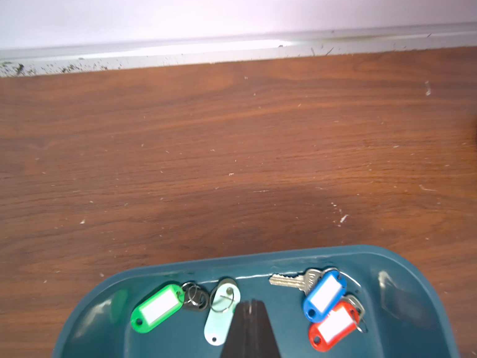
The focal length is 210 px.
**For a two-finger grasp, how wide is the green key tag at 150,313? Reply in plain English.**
The physical width of the green key tag at 150,313 comes out to 2.2 cm.

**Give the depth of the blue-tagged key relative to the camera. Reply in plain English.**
Measured from the camera, the blue-tagged key is 18.3 cm away.

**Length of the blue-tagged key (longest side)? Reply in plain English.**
The longest measurement of the blue-tagged key is around 4.6 cm.

